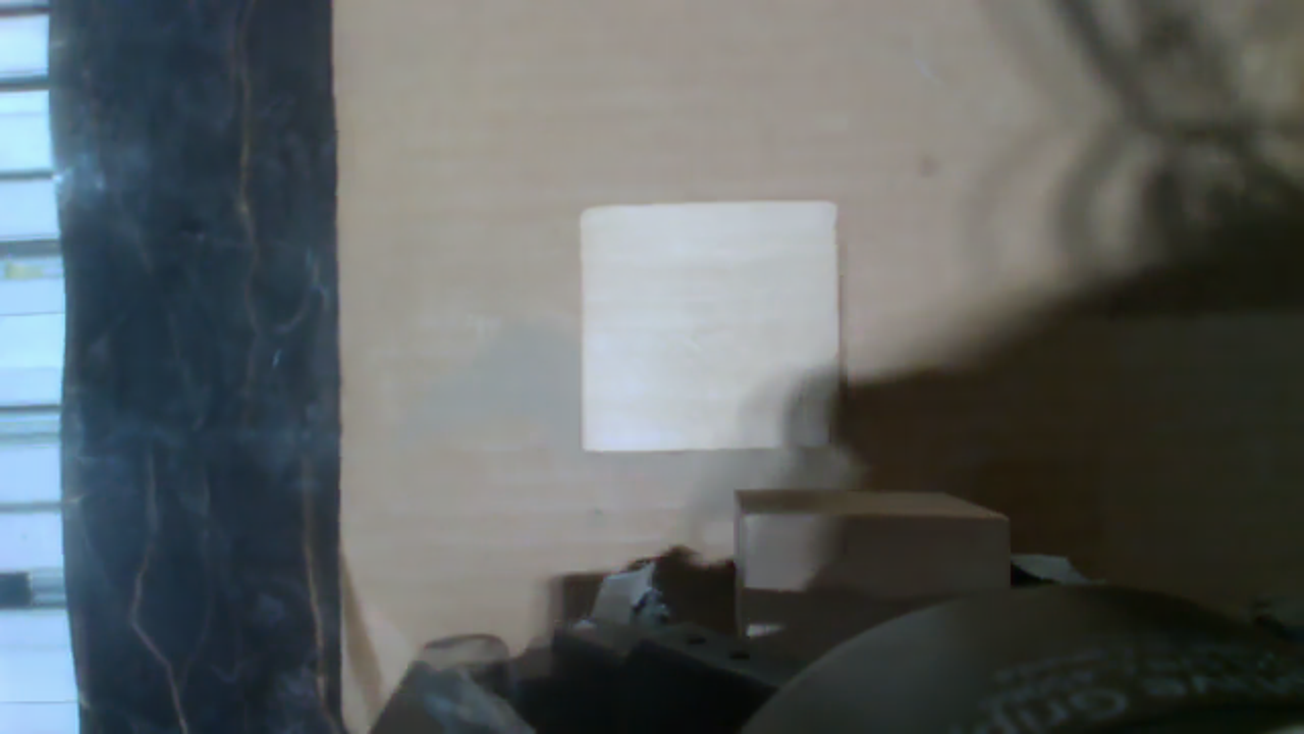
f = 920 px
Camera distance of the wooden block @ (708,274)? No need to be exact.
180 mm or so.
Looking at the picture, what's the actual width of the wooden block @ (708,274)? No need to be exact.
My estimate is 50 mm.
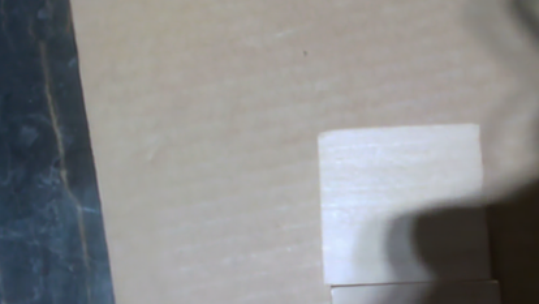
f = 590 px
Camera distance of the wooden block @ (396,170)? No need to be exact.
181 mm or so.
